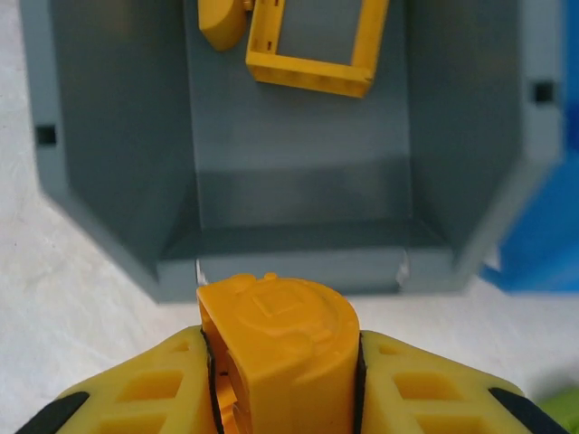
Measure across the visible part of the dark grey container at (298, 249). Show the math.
True size ≈ 15.2 cm
Edge pixels: (36, 151), (559, 151)
Apparent size = 559 - 36 = 523 px
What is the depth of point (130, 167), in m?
0.148
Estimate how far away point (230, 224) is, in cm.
21.8
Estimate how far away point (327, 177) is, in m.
0.211
